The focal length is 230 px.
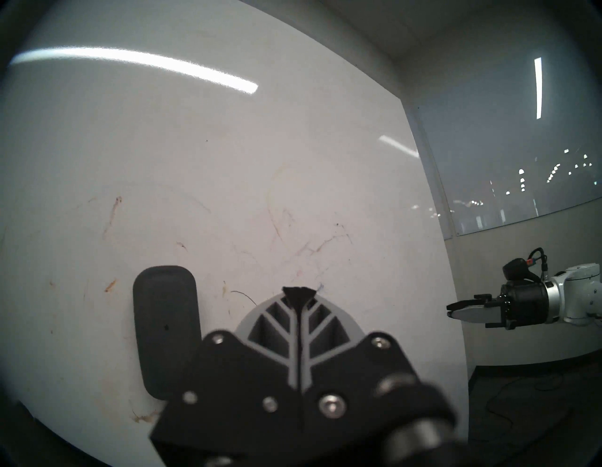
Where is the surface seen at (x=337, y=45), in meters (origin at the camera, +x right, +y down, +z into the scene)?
(0.274, -1.383, 1.493)

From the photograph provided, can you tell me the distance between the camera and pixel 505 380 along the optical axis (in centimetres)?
151.5

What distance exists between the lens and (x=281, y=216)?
354 millimetres

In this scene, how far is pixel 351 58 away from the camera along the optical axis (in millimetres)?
1565

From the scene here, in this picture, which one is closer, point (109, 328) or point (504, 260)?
point (109, 328)

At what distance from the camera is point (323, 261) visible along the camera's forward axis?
1.266ft

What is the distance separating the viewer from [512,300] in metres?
0.30

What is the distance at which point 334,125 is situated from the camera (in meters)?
0.51

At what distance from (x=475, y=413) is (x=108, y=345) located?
2243 mm

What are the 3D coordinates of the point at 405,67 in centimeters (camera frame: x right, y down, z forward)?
(106.3, -168.0, 204.3)

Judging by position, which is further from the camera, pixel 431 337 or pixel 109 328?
pixel 431 337

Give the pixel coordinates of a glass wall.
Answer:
(521,163)

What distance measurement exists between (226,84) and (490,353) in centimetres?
258.8

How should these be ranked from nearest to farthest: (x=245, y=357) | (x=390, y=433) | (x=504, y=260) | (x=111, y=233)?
1. (x=390, y=433)
2. (x=245, y=357)
3. (x=111, y=233)
4. (x=504, y=260)

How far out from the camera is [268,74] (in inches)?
16.26

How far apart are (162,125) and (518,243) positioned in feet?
7.32

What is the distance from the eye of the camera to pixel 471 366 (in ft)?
5.84

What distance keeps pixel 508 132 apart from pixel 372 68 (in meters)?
1.22
